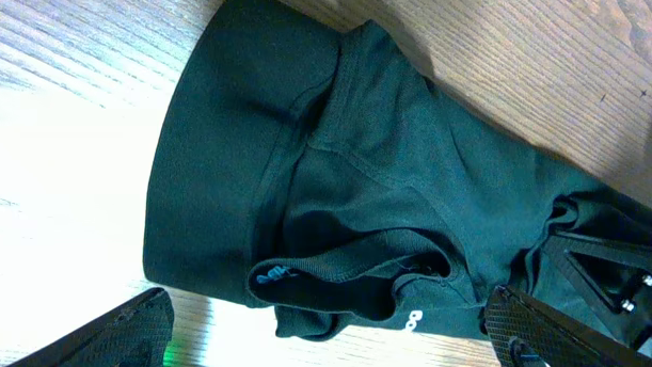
Q: Assess if the spot at (136, 234) is at a larger distance from the camera than the spot at (597, 342). Yes or no?
A: yes
Q: Assess if the spot at (312, 313) is at a larger distance from the camera than the shirt at (361, 192). Yes or no?
A: yes
Q: Assess if the spot at (433, 154) is at a larger distance from the camera than the spot at (492, 189). Yes or no?
A: no
Q: Please tell me the depth of the spot at (152, 259) as seen from the camera. (Unit: m) A rough figure will do. Answer in a sentence.
A: I'd estimate 0.21 meters.
